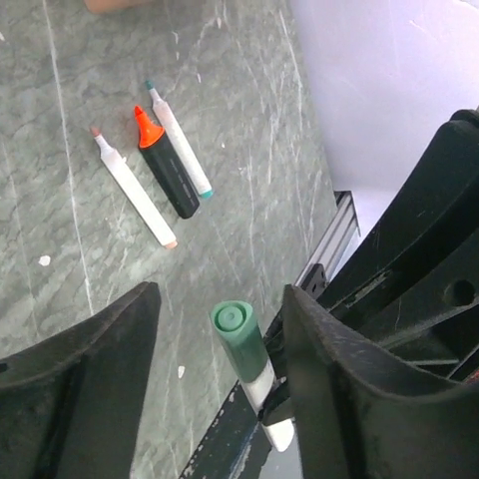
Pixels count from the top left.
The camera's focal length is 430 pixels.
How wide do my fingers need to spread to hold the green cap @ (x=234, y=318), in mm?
11
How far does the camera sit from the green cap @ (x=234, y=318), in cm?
12.1
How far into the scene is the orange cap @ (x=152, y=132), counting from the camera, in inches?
12.8
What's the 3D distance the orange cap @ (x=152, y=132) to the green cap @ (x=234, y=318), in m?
0.237
